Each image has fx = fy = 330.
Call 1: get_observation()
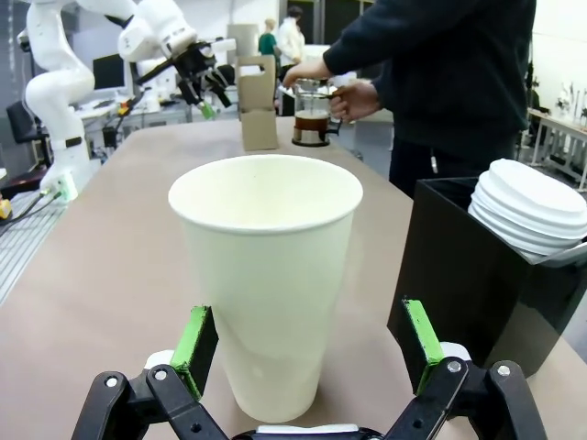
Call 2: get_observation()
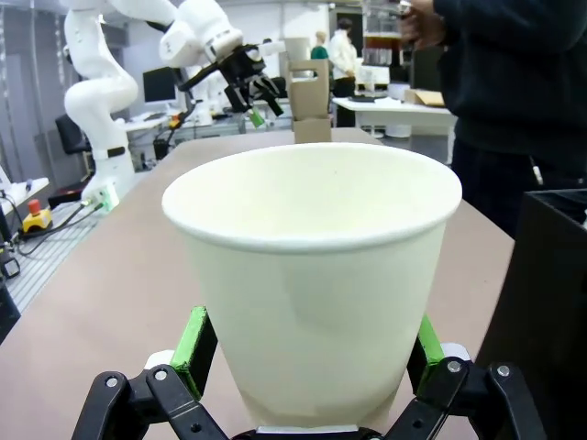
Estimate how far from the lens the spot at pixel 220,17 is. 61 cm or so.
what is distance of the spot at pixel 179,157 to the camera Approximately 87 cm.
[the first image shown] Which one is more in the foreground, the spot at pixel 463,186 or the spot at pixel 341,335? The spot at pixel 463,186 is nearer the lens.
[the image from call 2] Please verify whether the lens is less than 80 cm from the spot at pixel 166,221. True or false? true
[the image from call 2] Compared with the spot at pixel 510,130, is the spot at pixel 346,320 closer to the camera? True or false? true
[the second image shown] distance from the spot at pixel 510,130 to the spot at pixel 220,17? Best guess: 61 cm.
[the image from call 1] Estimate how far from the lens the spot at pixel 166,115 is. Around 225 cm.
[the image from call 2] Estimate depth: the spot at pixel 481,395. Maybe 8 cm.
